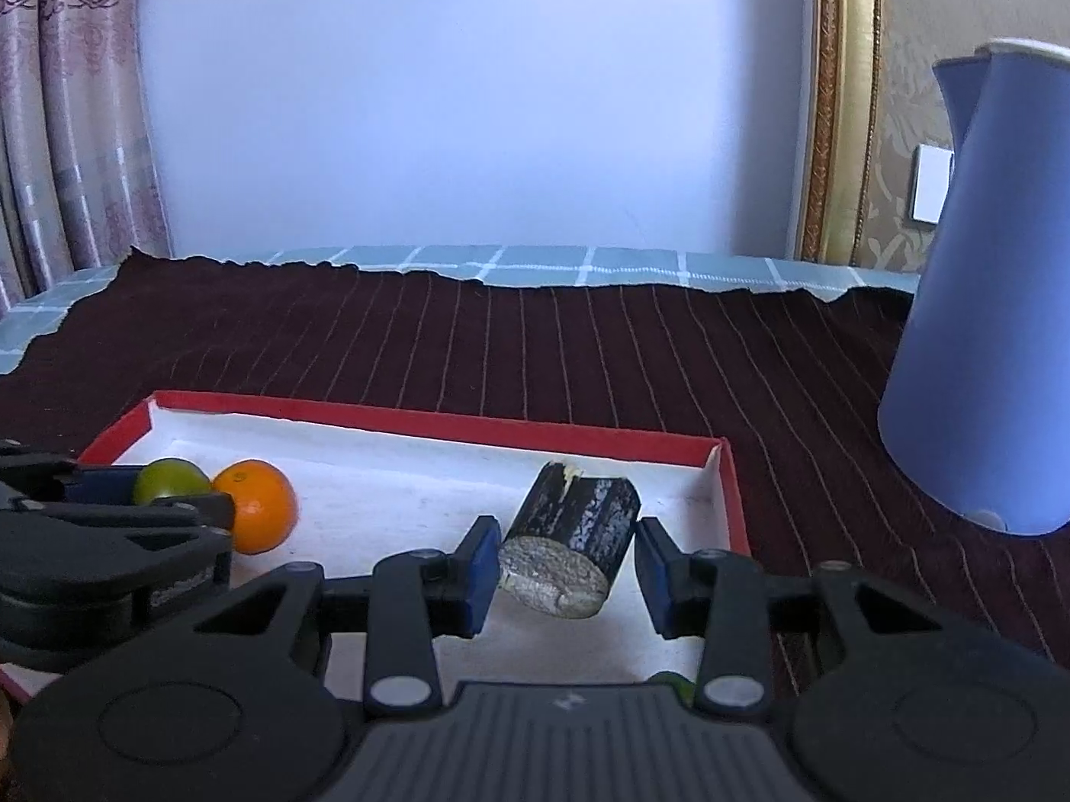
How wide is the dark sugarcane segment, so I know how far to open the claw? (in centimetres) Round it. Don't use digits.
three centimetres
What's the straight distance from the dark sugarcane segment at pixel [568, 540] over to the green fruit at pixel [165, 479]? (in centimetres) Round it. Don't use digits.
sixteen centimetres
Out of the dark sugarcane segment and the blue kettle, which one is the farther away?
the blue kettle
